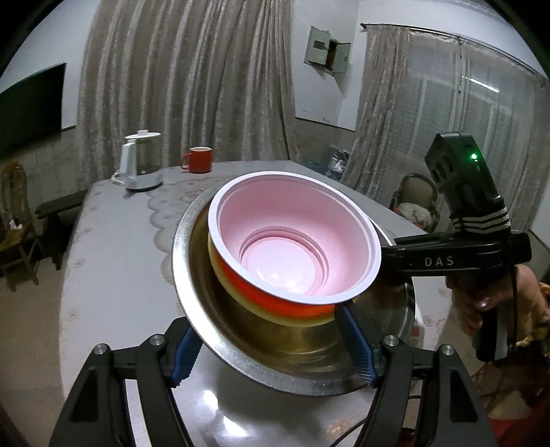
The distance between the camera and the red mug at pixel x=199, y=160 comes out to 68.9 cm.
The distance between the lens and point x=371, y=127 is 213.5 cm.
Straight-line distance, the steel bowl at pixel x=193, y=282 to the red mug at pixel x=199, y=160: 70.0 cm.
